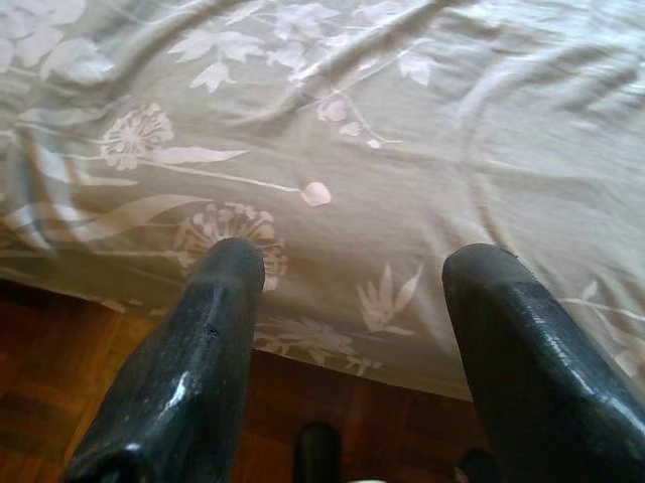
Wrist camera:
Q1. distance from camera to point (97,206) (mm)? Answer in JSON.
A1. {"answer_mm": 313}

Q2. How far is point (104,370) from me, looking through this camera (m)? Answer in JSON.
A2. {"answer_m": 0.709}

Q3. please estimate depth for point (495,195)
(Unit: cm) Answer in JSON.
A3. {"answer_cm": 32.2}

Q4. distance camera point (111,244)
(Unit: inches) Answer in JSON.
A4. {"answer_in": 12.6}

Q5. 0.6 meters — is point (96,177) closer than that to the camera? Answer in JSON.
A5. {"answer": true}

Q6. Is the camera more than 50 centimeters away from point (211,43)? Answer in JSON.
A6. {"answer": false}

